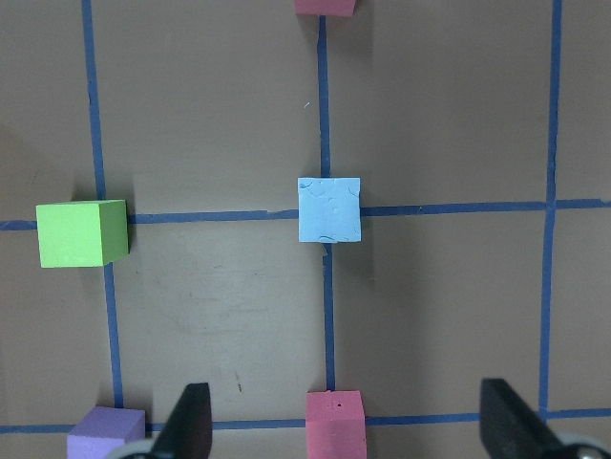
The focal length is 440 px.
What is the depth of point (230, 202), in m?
0.472
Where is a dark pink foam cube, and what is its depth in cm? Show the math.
Location: (337, 421)
Endpoints: (305, 424), (365, 424)
Size in pixels = 365 - 305 = 60 px
Real size ≈ 5.9 cm
Depth = focal length × real size / size in pixels = 440 × 5.9 / 60 = 43.3 cm
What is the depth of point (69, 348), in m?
0.490
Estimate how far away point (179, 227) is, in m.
0.475
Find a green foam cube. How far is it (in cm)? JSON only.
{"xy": [82, 231], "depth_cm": 41.0}
